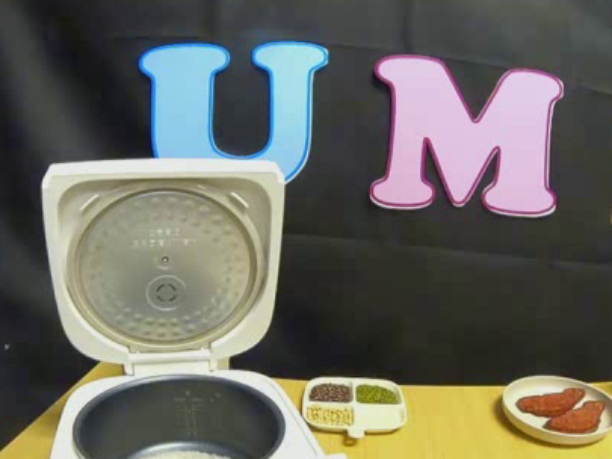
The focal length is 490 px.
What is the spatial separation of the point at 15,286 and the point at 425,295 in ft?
2.562

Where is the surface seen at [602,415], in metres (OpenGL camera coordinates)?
(0.484, -0.323, -0.616)

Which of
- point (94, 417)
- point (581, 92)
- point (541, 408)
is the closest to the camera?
point (94, 417)

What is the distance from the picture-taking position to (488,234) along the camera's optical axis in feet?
2.629

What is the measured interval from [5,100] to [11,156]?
128mm

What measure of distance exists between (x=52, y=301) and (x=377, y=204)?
2.145 ft

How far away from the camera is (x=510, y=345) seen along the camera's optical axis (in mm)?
807

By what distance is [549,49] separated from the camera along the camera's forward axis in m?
0.764

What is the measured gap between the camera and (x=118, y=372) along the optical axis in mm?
787

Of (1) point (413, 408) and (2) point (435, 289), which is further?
(2) point (435, 289)

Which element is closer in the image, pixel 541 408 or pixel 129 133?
pixel 541 408

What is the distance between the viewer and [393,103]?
79.3 centimetres

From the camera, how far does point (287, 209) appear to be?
32.25 inches

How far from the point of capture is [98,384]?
18.08 inches

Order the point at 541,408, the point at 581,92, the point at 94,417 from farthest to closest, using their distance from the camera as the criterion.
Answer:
the point at 581,92
the point at 541,408
the point at 94,417

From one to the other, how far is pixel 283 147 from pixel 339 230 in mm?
185

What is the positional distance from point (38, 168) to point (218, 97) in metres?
0.366

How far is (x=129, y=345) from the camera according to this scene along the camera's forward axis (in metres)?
0.485

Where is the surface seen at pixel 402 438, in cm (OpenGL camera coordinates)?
(14.1, -33.0, -61.2)

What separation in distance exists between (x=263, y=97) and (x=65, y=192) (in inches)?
18.43

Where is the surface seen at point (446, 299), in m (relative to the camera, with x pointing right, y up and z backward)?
(0.247, -0.135, -0.810)

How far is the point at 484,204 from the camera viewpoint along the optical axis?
0.799 metres

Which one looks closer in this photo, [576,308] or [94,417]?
[94,417]
